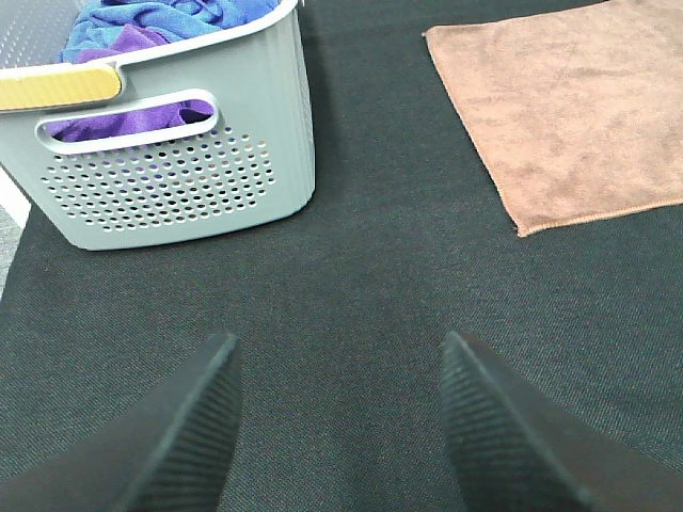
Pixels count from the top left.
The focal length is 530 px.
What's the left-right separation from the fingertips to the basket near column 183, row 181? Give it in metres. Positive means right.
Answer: -0.115
